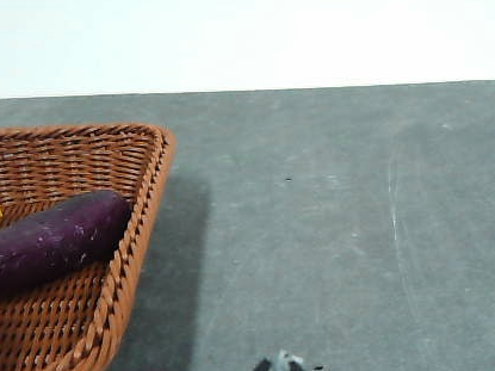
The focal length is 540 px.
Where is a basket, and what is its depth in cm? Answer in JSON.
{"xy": [50, 339], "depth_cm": 30.4}
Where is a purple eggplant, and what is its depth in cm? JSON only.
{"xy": [55, 241], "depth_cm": 31.9}
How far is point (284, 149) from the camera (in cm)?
55.5
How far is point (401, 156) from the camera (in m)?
0.535
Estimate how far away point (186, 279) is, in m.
0.368
